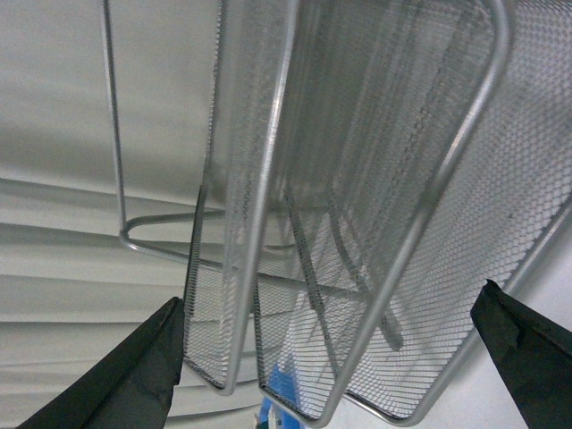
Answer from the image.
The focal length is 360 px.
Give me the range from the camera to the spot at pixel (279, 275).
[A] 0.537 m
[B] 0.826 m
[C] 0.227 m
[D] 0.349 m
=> D
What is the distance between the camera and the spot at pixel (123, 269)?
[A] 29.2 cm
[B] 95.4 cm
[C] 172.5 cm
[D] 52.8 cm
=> D
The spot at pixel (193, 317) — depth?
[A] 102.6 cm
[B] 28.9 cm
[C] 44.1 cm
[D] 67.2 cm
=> B
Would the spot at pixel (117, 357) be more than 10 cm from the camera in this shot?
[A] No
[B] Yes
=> A
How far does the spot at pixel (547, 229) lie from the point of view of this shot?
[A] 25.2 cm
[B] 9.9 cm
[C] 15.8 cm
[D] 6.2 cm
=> C
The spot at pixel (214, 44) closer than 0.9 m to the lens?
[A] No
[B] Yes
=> B
